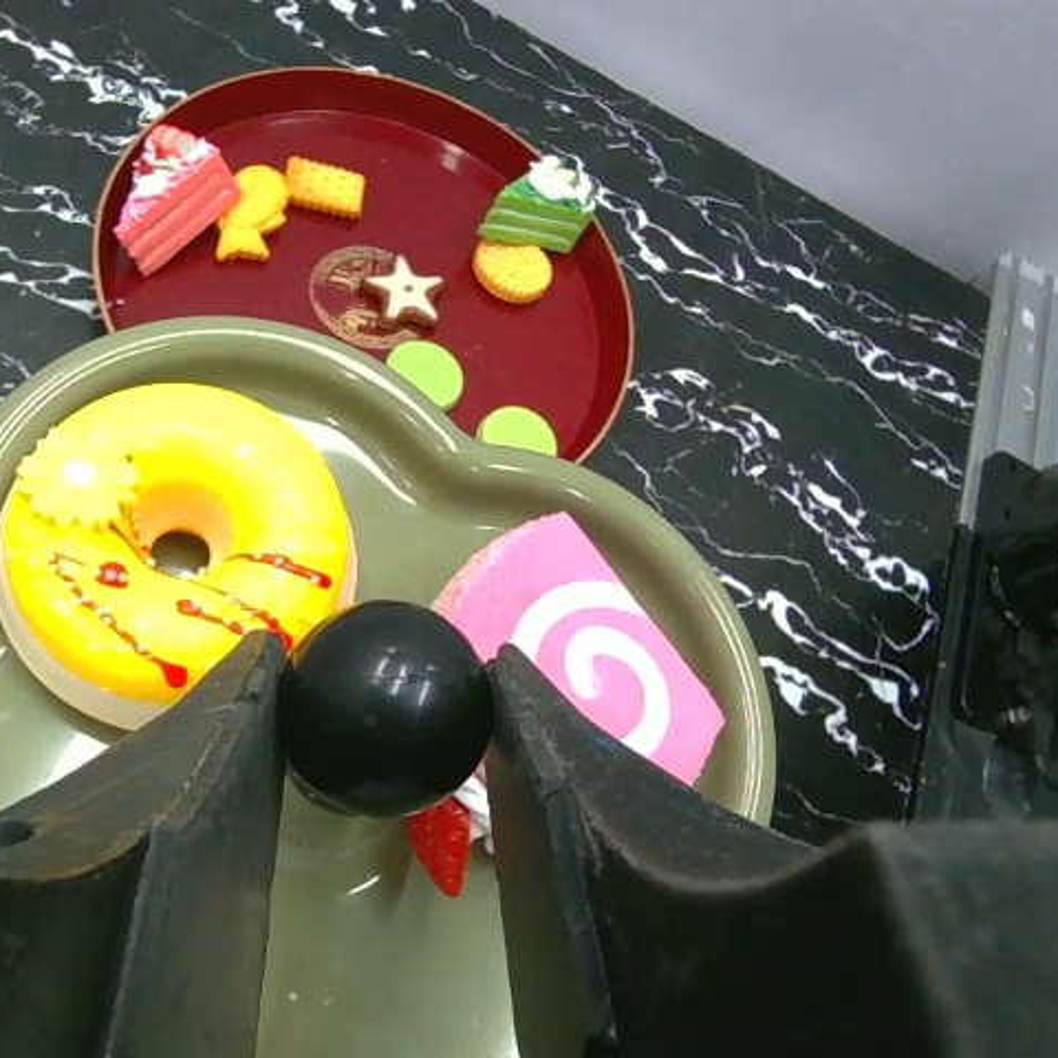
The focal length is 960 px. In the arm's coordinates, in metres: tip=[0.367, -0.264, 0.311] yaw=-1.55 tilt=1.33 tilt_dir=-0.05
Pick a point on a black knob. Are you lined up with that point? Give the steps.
Black knob: pixel (386, 695)
Going straight down, the gripper lands at: (384, 651)
Offset right in the picture: about -0.005 m
Offset up in the picture: about -0.014 m
Picture right, in the arm's axes = (cos(yaw), sin(yaw)) = (cos(-1.55), sin(-1.55)) = (0.021, -1.000)
Picture up, in the arm's axes = (-sin(yaw), cos(yaw)) = (1.000, 0.021)
Move = offset right * picture right + offset up * picture up = -0.005 * (0.021, -1.000) + (-0.014) * (1.000, 0.021) = (-0.014, 0.005) m
Target = tip + move = (0.367, -0.264) + (-0.014, 0.005) = (0.353, -0.259) m
Length of the move = sqrt((-0.014)^2 + 0.005^2) = 0.015 m
Lined up (within 0.02 m)? 0.015 < 0.02, so yes
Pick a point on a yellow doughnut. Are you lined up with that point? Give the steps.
Yellow doughnut: pixel (173, 457)
Going straight down, the gripper lands at: (384, 651)
Offset right in the picture: about -0.035 m
Offset up in the picture: about 0.040 m
Picture right, in the arm's axes = (cos(yaw), sin(yaw)) = (cos(-1.55), sin(-1.55)) = (0.021, -1.000)
Picture up, in the arm's axes = (-sin(yaw), cos(yaw)) = (1.000, 0.021)
Move = offset right * picture right + offset up * picture up = -0.035 * (0.021, -1.000) + 0.040 * (1.000, 0.021) = (0.039, 0.036) m
Target = tip + move = (0.367, -0.264) + (0.039, 0.036) = (0.406, -0.228) m
Length of the move = sqrt(0.039^2 + 0.036^2) = 0.053 m
Lined up (within 0.02 m)? 0.053 >= 0.02, so no
